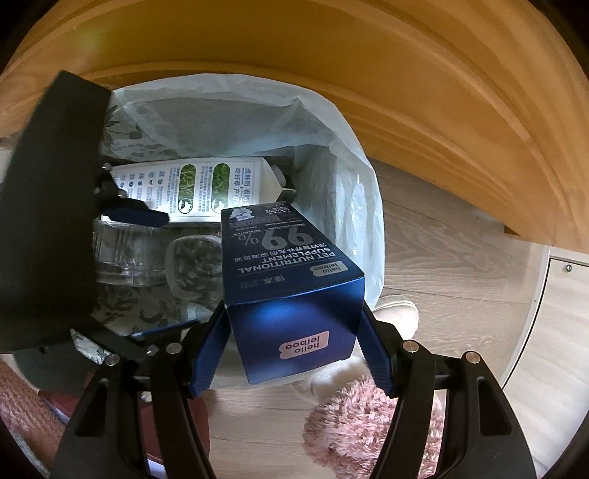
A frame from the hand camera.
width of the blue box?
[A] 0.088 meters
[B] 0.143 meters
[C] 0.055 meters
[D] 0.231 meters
[C]

